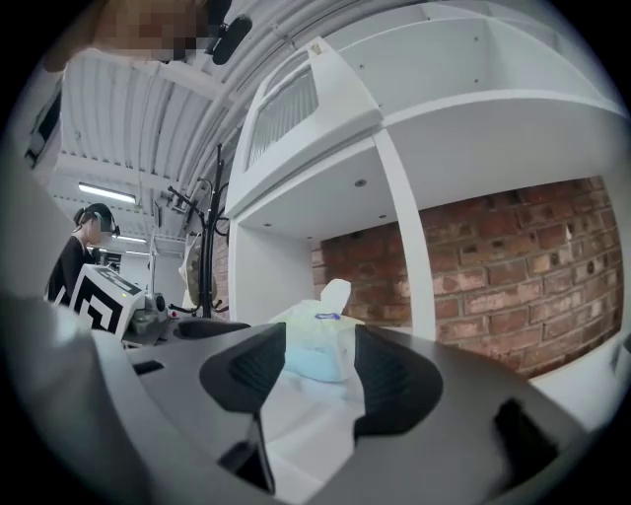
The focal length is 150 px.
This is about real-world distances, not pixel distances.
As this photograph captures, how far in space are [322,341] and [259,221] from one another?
218 mm

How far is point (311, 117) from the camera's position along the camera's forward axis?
14.4 centimetres

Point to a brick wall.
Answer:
[513, 267]

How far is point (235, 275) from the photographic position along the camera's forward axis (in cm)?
24.1

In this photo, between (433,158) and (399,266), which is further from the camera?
(399,266)

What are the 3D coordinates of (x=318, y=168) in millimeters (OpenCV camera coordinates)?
(2, -92, 152)

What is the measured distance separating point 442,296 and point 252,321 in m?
0.421

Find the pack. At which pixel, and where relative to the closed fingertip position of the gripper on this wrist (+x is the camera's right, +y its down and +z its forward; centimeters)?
[317, 350], offset (0.8, 5.6, 3.9)

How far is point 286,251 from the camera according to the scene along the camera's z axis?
1.158 feet

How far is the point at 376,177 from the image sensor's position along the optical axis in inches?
6.30

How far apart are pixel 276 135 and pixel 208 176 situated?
213.9cm

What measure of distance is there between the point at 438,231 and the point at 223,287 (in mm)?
1333

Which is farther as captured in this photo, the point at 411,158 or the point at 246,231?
the point at 246,231

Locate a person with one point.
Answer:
(84,248)

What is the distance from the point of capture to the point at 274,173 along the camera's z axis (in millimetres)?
174

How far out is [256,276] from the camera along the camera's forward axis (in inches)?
10.84

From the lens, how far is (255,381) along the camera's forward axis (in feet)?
0.211

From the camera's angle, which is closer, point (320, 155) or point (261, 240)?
point (320, 155)

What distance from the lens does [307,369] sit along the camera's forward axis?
0.472ft

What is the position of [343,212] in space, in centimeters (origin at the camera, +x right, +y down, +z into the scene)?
(4.6, -6.7, 25.3)
